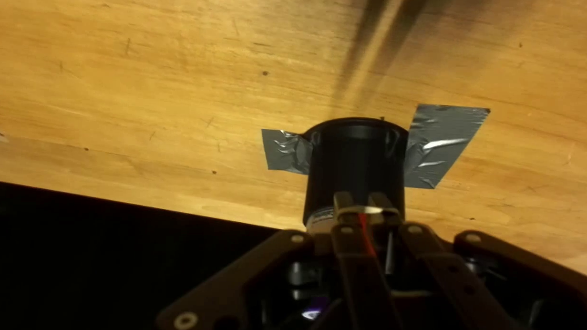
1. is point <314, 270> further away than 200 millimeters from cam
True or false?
False
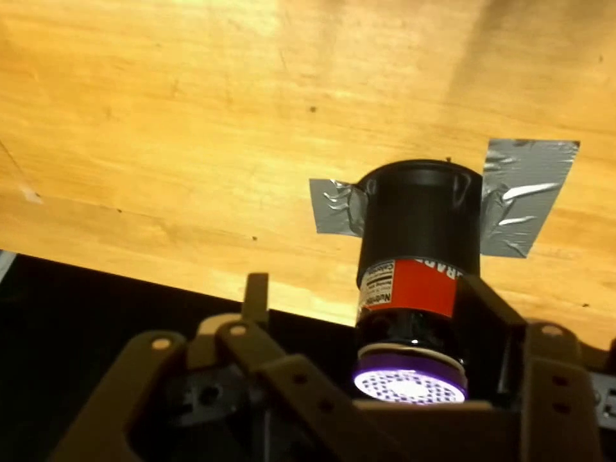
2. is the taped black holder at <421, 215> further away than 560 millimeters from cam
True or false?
False
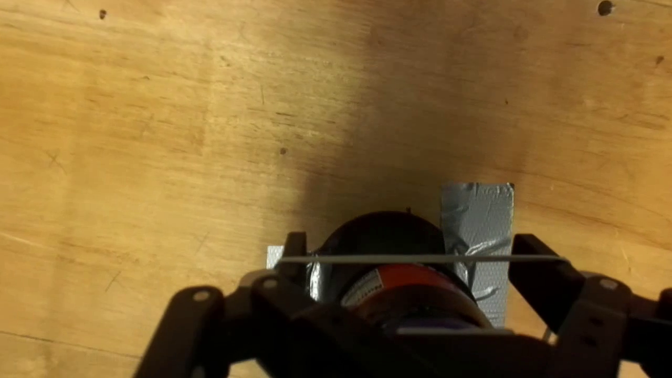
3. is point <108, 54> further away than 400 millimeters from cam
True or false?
False
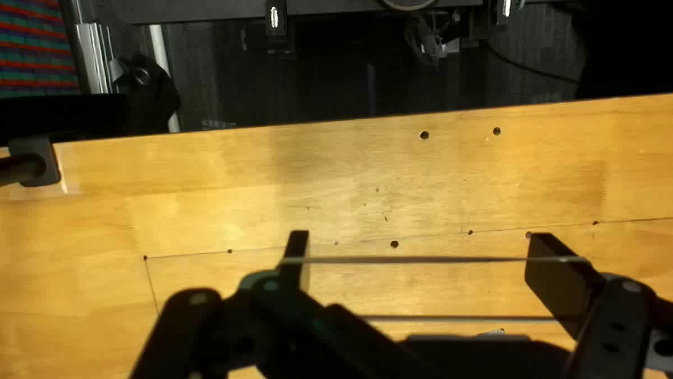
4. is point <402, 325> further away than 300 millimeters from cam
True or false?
True
